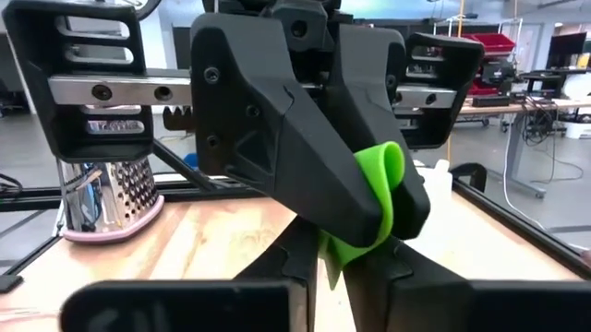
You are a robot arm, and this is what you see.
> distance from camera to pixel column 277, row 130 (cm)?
It's roughly 8.4 cm from the lens.
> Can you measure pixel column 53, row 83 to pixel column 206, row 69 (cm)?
About 5.3 cm.
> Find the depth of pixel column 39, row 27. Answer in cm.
About 9.4 cm.
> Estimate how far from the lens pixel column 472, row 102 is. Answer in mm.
Its depth is about 2327 mm.
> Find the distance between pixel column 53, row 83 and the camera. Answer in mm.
Looks like 101 mm.
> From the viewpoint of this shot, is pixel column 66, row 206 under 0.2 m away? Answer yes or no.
No.
